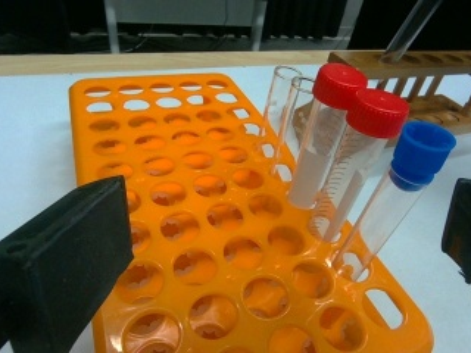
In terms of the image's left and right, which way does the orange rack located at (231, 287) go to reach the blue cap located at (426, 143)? right
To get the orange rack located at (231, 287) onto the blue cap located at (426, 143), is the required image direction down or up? up
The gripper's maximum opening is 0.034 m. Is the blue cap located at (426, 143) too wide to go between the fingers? no
